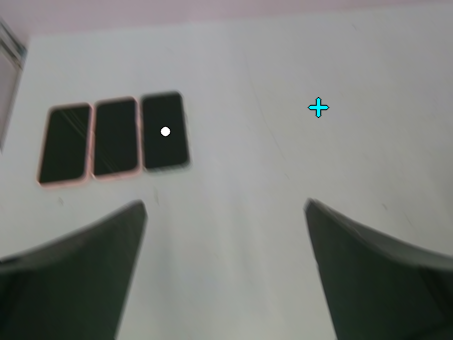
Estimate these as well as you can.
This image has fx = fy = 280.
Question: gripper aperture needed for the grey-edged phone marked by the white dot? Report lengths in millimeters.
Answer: 71 mm

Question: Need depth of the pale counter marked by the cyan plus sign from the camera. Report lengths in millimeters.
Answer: 490 mm

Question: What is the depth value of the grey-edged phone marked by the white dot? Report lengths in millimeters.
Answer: 452 mm

